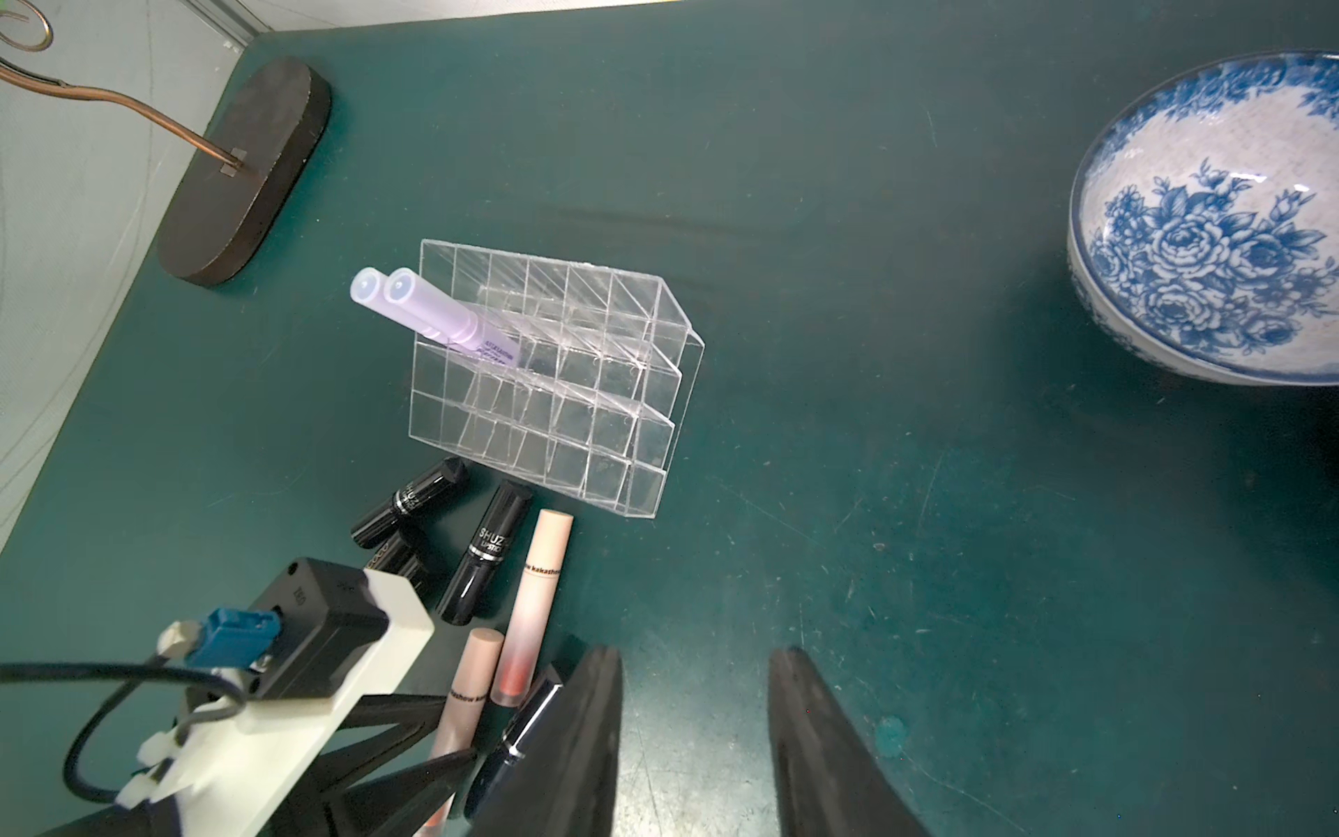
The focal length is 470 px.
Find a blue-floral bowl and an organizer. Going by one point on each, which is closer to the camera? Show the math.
Blue-floral bowl: at (1206, 184), depth: about 18.5 cm
Organizer: at (574, 420), depth: about 28.1 cm
Depths: 18.5 < 28.1
Closer: blue-floral bowl
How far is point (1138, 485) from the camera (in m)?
0.195
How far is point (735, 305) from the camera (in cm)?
27.0
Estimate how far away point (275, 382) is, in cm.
37.5
